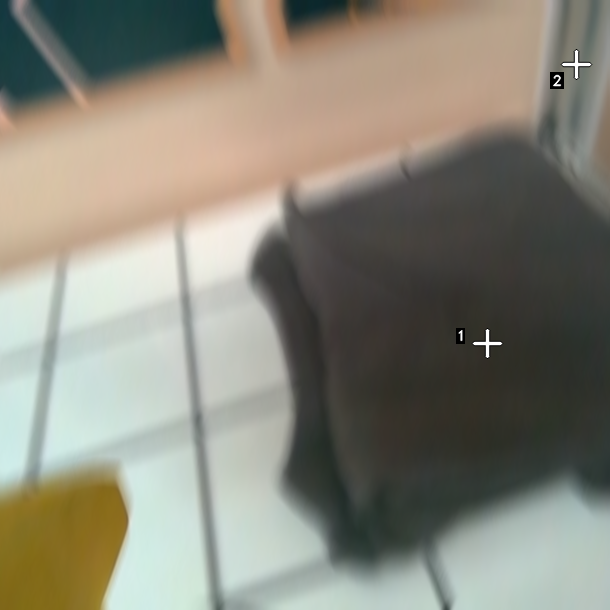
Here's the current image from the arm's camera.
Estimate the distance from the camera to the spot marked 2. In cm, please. 41 centimetres
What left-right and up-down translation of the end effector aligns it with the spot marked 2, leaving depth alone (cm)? right 18 centimetres, then up 7 centimetres
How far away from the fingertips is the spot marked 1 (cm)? 18 centimetres
